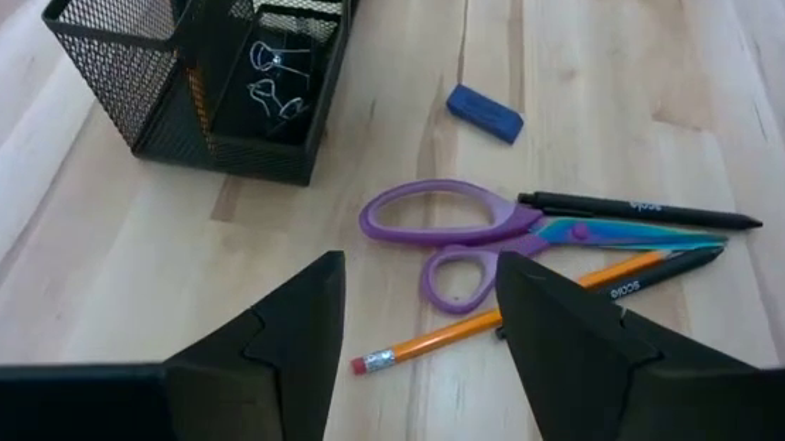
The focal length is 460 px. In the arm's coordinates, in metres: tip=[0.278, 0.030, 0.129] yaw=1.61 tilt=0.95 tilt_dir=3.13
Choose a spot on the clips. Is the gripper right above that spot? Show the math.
Clips: pixel (276, 60)
Spot straight below the gripper: (385, 382)
Offset right in the image ≈ -0.069 m
Offset up in the image ≈ 0.178 m
Image right, in the arm's axes = (cos(yaw), sin(yaw)) = (cos(1.61), sin(1.61)) = (-0.039, 0.999)
Image up, in the arm's axes = (-sin(yaw), cos(yaw)) = (-0.999, -0.039)
Move = offset right × image right + offset up × image up = -0.069 × (-0.039, 0.999) + 0.178 × (-0.999, -0.039) = (-0.175, -0.076) m
New position = tip + move = (0.278, 0.030) + (-0.175, -0.076) = (0.103, -0.046) m
Length of the move = √((-0.175)² + (-0.076)²) = 0.191 m
Lined up (within 0.02 m)? 0.191 ≥ 0.02, so no
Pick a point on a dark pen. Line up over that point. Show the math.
Dark pen: pixel (640, 208)
Spot straight below the gripper: (385, 382)
Offset right in the image ≈ 0.143 m
Offset up in the image ≈ 0.091 m
Image right, in the arm's axes = (cos(yaw), sin(yaw)) = (cos(1.61), sin(1.61)) = (-0.039, 0.999)
Image up, in the arm's axes = (-sin(yaw), cos(yaw)) = (-0.999, -0.039)
Move = offset right × image right + offset up × image up = 0.143 × (-0.039, 0.999) + 0.091 × (-0.999, -0.039) = (-0.096, 0.139) m
New position = tip + move = (0.278, 0.030) + (-0.096, 0.139) = (0.182, 0.169) m
Length of the move = √((-0.096)² + 0.139²) = 0.169 m
Lined up already (within 0.02 m)? 0.169 ≥ 0.02, so no
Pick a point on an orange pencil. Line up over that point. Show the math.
Orange pencil: pixel (468, 332)
Spot straight below the gripper: (385, 382)
Offset right in the image ≈ 0.039 m
Offset up in the image ≈ 0.022 m
Image right, in the arm's axes = (cos(yaw), sin(yaw)) = (cos(1.61), sin(1.61)) = (-0.039, 0.999)
Image up, in the arm's axes = (-sin(yaw), cos(yaw)) = (-0.999, -0.039)
Move = offset right × image right + offset up × image up = 0.039 × (-0.039, 0.999) + 0.022 × (-0.999, -0.039) = (-0.023, 0.038) m
New position = tip + move = (0.278, 0.030) + (-0.023, 0.038) = (0.255, 0.068) m
Length of the move = √((-0.023)² + 0.038²) = 0.044 m
Lined up already (within 0.02 m)? 0.044 ≥ 0.02, so no
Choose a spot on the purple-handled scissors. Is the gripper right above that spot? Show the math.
Purple-handled scissors: pixel (470, 221)
Spot straight below the gripper: (385, 382)
Offset right in the image ≈ 0.046 m
Offset up in the image ≈ 0.083 m
Image right, in the arm's axes = (cos(yaw), sin(yaw)) = (cos(1.61), sin(1.61)) = (-0.039, 0.999)
Image up, in the arm's axes = (-sin(yaw), cos(yaw)) = (-0.999, -0.039)
Move = offset right × image right + offset up × image up = 0.046 × (-0.039, 0.999) + 0.083 × (-0.999, -0.039) = (-0.085, 0.043) m
New position = tip + move = (0.278, 0.030) + (-0.085, 0.043) = (0.193, 0.073) m
Length of the move = √((-0.085)² + 0.043²) = 0.095 m
Lined up (within 0.02 m)? 0.095 ≥ 0.02, so no
